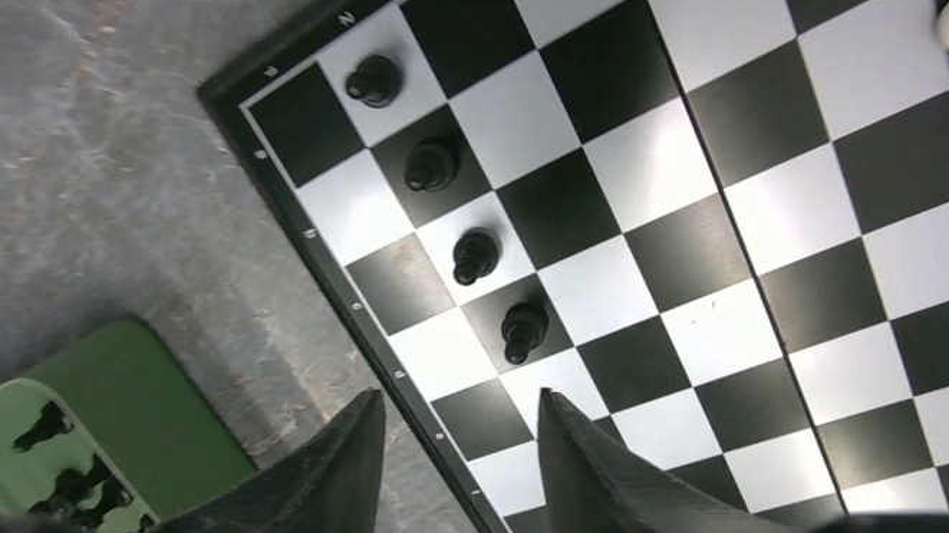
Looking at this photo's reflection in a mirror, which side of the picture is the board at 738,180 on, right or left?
Left

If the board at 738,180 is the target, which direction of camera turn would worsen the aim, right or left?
Left

